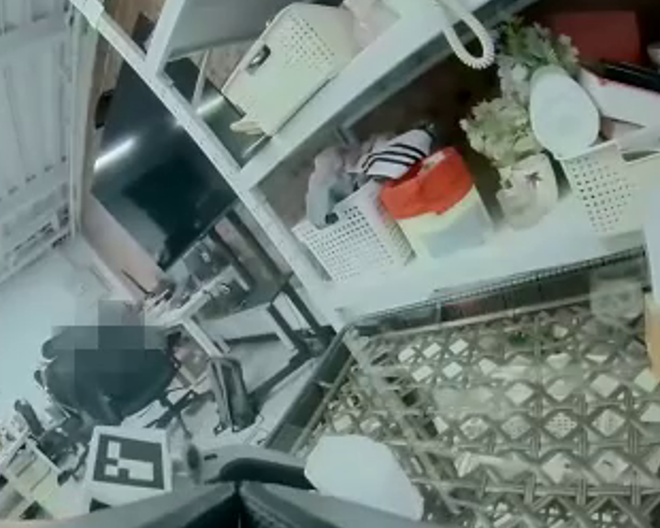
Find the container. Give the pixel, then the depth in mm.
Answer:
(363, 471), 215 mm

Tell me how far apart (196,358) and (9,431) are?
8.230 feet

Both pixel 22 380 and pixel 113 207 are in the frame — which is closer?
pixel 113 207

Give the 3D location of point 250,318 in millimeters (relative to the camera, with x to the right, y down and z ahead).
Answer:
(-658, 448, 2600)

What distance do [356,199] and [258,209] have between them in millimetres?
294

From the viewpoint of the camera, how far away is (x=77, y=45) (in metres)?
1.473

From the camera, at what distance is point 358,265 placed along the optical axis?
864 millimetres

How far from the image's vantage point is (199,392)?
7.875 ft

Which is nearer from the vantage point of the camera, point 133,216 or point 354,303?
point 354,303

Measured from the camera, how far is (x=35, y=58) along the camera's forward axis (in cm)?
157.1

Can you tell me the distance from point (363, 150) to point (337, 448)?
2.952 feet

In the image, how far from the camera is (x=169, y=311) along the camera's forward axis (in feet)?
6.904

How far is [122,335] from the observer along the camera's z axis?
217.7cm

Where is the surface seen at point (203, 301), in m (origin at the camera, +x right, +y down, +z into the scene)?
(-0.762, 0.215, 1.834)

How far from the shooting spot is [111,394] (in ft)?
6.038

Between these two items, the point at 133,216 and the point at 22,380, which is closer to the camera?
the point at 133,216

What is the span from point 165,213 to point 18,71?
181.2 centimetres

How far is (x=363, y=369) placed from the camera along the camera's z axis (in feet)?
1.578
